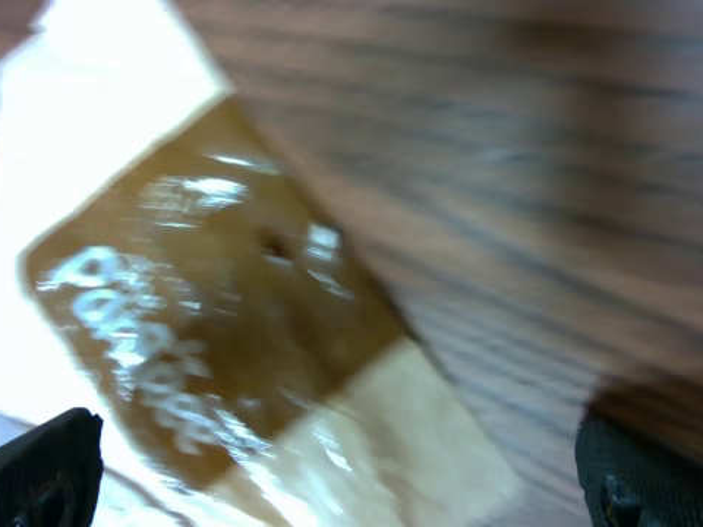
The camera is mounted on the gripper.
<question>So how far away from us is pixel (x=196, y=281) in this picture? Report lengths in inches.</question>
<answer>4.6 inches</answer>
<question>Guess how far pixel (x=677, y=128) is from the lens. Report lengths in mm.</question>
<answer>76 millimetres</answer>
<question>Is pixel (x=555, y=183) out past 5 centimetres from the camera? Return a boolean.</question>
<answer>true</answer>
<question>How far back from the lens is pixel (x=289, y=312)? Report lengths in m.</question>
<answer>0.114 metres</answer>
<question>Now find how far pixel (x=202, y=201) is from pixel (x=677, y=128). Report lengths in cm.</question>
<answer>9.7 centimetres</answer>
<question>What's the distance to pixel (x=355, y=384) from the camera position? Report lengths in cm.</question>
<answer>11.4 centimetres</answer>
